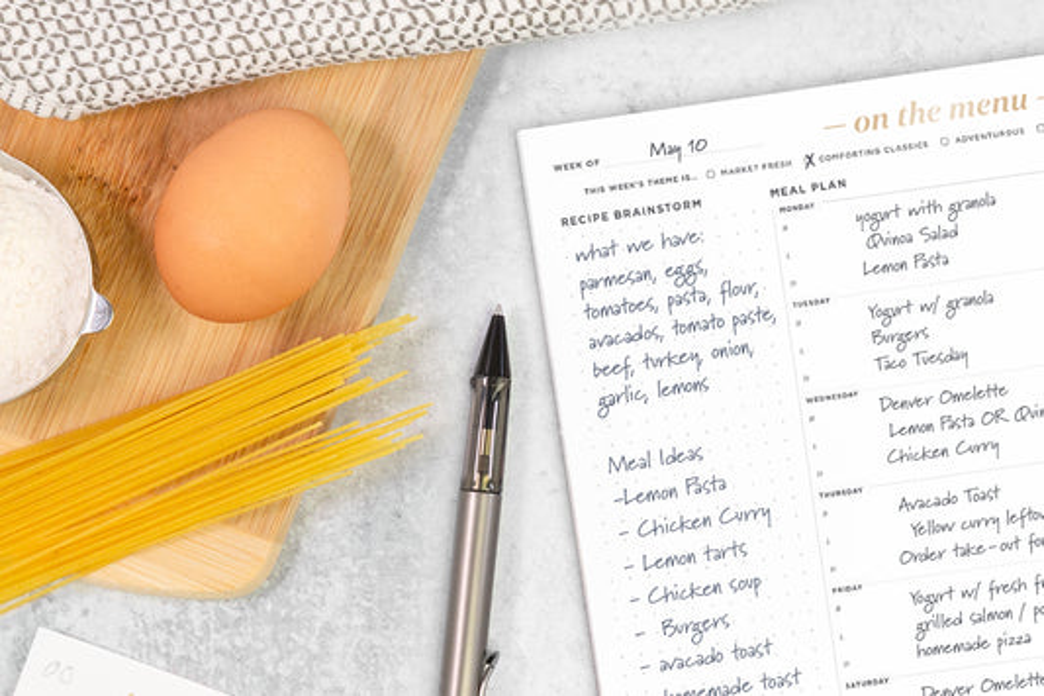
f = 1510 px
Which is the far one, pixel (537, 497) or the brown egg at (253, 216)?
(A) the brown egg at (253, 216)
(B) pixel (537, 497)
(B) pixel (537, 497)
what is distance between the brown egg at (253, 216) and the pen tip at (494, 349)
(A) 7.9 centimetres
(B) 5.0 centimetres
(A) 7.9 centimetres
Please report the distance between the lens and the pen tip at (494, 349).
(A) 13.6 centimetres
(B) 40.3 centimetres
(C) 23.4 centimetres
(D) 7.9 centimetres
(B) 40.3 centimetres
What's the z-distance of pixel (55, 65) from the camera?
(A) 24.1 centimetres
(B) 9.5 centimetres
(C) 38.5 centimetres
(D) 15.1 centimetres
(C) 38.5 centimetres
